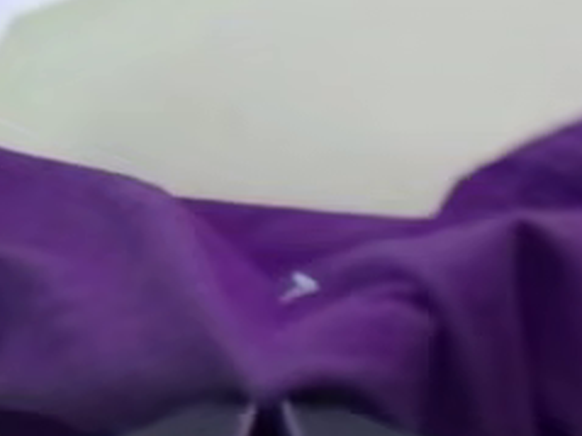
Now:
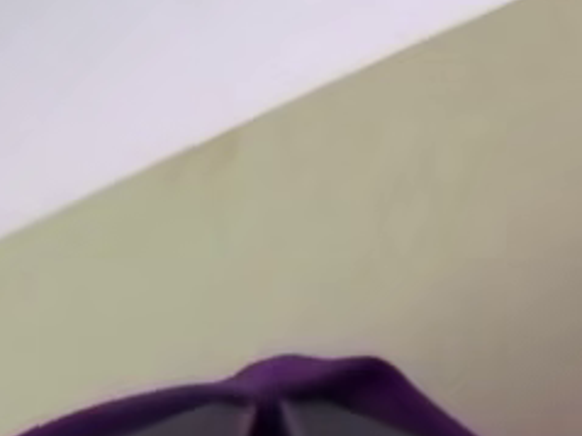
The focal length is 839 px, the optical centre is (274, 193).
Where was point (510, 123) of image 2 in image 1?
out of view
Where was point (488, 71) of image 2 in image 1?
out of view
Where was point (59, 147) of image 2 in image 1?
out of view
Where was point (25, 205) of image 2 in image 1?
out of view
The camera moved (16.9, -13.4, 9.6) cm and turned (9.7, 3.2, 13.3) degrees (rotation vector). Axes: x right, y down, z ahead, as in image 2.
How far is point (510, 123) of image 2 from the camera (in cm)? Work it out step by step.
In image 1: out of view, so can't triangulate
Depth ≈ 23.6 cm
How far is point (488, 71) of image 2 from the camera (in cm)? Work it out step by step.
In image 1: out of view, so can't triangulate
Depth ≈ 25.2 cm
